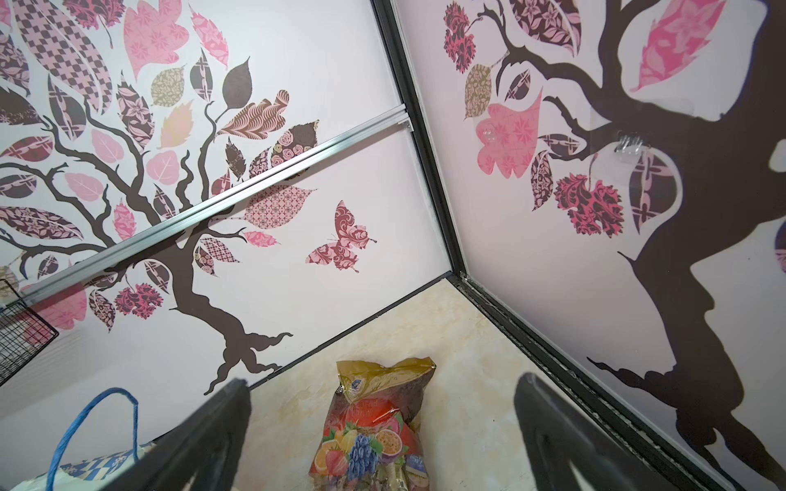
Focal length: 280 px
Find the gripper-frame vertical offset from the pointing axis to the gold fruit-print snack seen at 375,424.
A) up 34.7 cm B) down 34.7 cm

B

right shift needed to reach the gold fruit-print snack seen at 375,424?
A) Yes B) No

B

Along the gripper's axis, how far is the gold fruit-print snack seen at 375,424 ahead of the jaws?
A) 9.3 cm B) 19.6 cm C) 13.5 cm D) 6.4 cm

B

